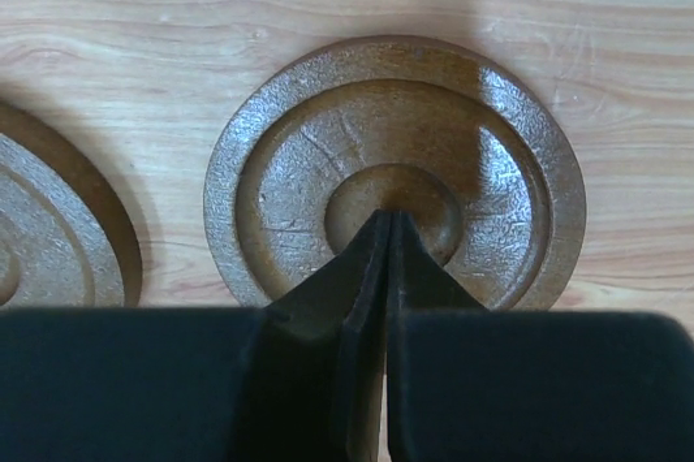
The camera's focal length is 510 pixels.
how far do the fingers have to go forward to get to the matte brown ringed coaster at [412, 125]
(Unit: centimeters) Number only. 1.3
